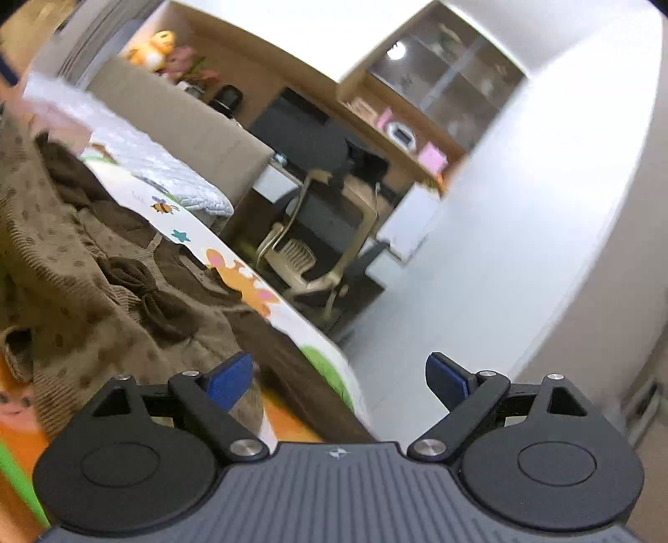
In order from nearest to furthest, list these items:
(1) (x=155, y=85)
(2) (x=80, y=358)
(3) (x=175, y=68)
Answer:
(2) (x=80, y=358), (1) (x=155, y=85), (3) (x=175, y=68)

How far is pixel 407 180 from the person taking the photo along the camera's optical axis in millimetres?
2014

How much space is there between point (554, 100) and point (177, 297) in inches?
68.99

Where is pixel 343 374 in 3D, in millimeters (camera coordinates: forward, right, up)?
(561, 9, -167)

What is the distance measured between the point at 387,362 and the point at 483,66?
2.183 meters

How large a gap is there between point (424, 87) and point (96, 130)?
76.89 inches

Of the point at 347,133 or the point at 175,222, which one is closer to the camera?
the point at 175,222

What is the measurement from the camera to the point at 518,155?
1.169m

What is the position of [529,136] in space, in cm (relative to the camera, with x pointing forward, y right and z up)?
(114.9, 90.5, 69.9)

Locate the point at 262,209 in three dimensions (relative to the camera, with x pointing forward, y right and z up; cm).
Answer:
(167.4, -42.7, 42.2)

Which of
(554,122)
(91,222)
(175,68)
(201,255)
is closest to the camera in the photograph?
(91,222)

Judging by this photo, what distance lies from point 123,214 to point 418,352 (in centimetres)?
92.3

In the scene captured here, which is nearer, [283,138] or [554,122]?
[554,122]

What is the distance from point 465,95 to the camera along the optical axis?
1768 mm

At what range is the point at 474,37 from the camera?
5.405 ft

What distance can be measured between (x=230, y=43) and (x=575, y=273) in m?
2.366

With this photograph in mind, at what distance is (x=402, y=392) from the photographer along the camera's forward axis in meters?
0.931

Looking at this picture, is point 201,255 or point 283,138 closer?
point 201,255

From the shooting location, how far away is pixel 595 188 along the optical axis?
614mm

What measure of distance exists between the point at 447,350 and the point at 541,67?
7.375ft

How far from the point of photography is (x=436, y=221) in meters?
1.665

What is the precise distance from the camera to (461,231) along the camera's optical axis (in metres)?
1.278

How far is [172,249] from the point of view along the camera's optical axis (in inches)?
18.15
